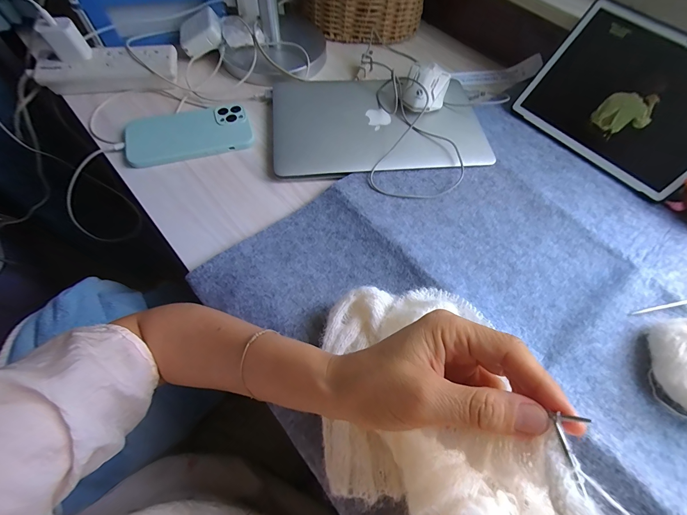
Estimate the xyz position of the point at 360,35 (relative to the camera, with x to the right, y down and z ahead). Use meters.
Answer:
(0.031, -0.403, 0.565)

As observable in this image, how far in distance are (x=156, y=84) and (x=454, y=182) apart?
471mm

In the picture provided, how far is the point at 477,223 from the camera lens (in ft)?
1.27

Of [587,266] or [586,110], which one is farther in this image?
[586,110]

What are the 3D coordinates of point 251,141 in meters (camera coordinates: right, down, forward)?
(-0.130, -0.164, 0.440)

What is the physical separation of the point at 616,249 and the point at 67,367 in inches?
21.30

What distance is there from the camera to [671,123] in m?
0.40

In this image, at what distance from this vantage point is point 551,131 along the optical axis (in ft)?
1.55

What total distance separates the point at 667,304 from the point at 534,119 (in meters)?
0.31

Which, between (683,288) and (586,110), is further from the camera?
(586,110)

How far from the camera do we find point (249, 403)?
0.49 m

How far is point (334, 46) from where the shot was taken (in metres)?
0.56

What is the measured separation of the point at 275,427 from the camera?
1.590ft

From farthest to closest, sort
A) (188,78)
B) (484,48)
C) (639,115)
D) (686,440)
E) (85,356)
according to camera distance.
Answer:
(484,48) → (188,78) → (639,115) → (686,440) → (85,356)

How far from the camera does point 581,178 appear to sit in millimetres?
435

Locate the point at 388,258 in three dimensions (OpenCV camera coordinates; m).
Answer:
(0.050, 0.002, 0.349)

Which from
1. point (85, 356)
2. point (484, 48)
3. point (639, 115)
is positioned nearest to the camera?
point (85, 356)

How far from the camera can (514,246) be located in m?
0.37

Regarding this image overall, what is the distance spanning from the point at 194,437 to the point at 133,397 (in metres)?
0.25

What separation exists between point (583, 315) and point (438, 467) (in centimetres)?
23.7

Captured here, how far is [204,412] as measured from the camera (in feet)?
1.42

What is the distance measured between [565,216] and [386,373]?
35.9cm
